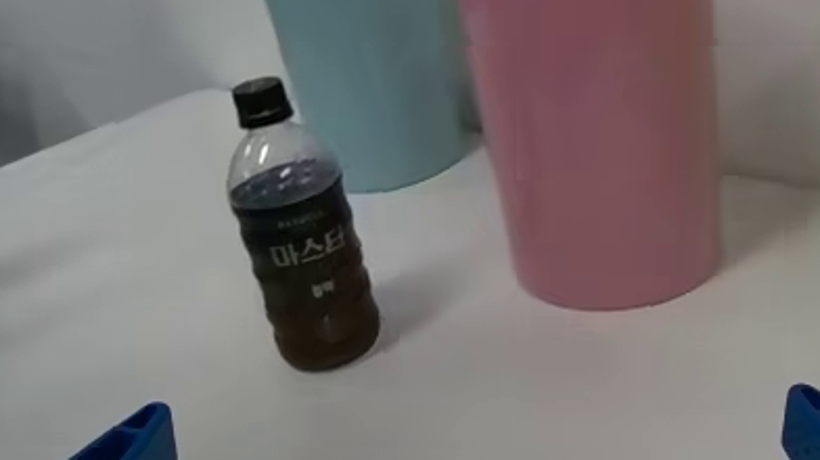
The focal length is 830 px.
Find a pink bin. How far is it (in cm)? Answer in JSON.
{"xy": [593, 76], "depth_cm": 45.8}
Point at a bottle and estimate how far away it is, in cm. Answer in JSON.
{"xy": [295, 224], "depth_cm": 47.5}
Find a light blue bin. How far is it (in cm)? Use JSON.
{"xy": [362, 42], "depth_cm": 70.3}
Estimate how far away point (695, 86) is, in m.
0.48
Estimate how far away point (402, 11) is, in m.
0.71
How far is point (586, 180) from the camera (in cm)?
48.9
